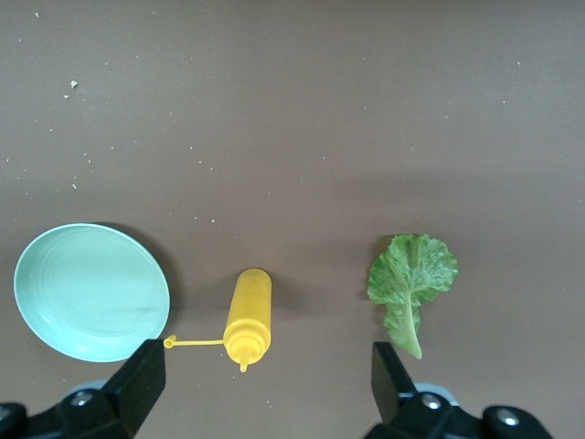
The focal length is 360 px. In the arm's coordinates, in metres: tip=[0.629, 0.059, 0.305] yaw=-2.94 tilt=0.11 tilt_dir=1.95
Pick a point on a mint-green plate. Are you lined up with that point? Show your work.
Mint-green plate: at (92, 288)
Going straight down, the gripper lands at: (279, 214)
Offset right in the image: about -0.255 m
Offset up in the image: about -0.098 m
Image right, in the arm's axes = (cos(yaw), sin(yaw)) = (cos(-2.94), sin(-2.94)) = (-0.980, -0.200)
Image up, in the arm's axes = (-sin(yaw), cos(yaw)) = (0.200, -0.980)
Move = offset right * image right + offset up * image up = -0.255 * (-0.980, -0.200) + (-0.098) * (0.200, -0.980) = (0.230, 0.147) m
New position = tip + move = (0.629, 0.059) + (0.230, 0.147) = (0.859, 0.206) m
Length of the move = sqrt(0.230^2 + 0.147^2) = 0.273 m
Lined up (within 0.02 m)? 0.273 >= 0.02, so no
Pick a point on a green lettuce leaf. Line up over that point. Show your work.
Green lettuce leaf: at (417, 269)
Going straight down, the gripper lands at: (279, 214)
Offset right in the image: about 0.181 m
Offset up in the image: about -0.074 m
Image right, in the arm's axes = (cos(yaw), sin(yaw)) = (cos(-2.94), sin(-2.94)) = (-0.980, -0.200)
Image up, in the arm's axes = (-sin(yaw), cos(yaw)) = (0.200, -0.980)
Move = offset right * image right + offset up * image up = 0.181 * (-0.980, -0.200) + (-0.074) * (0.200, -0.980) = (-0.192, 0.036) m
New position = tip + move = (0.629, 0.059) + (-0.192, 0.036) = (0.437, 0.095) m
Length of the move = sqrt((-0.192)^2 + 0.036^2) = 0.195 m
Lined up before moving (within 0.02 m)? 0.195 >= 0.02, so no
